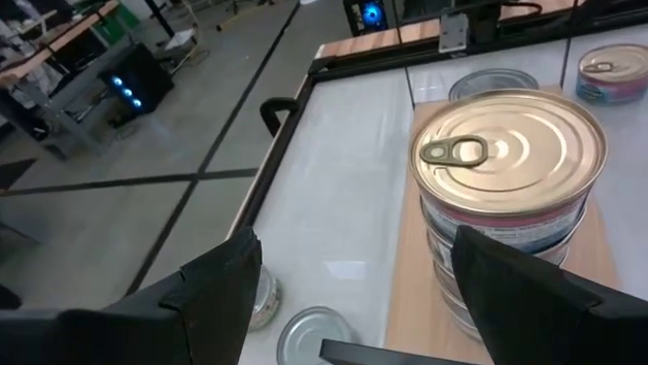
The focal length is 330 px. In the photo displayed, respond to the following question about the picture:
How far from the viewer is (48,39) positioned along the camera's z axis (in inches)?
121.93

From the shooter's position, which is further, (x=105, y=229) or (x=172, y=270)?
(x=105, y=229)

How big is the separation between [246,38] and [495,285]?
176.48 inches

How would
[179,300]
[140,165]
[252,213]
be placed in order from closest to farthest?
[179,300]
[252,213]
[140,165]

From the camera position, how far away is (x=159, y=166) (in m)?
2.70

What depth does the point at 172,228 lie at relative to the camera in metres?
2.09

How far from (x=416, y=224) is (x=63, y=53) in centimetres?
415.9

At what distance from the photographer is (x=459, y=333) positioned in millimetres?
312

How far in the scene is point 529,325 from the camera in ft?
0.23

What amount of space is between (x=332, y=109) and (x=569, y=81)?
0.42 m

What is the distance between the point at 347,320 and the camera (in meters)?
0.41

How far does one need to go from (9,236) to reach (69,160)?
94.8cm

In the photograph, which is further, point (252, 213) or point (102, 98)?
point (102, 98)

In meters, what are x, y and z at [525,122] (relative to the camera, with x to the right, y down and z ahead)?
(0.104, -0.031, 0.170)

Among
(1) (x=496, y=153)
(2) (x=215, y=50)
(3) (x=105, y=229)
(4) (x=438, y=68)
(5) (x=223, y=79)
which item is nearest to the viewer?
(1) (x=496, y=153)

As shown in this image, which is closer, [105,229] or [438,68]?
[438,68]

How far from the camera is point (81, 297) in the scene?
1.95 m

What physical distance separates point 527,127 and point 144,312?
0.18 meters

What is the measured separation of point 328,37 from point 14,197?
344.4 centimetres

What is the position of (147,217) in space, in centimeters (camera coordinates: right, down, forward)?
(-121.0, 23.7, 227.4)

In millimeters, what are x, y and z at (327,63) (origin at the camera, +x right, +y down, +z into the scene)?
(7, -303, 854)

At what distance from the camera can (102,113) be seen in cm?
365.0

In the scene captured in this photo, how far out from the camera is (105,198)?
8.700 ft
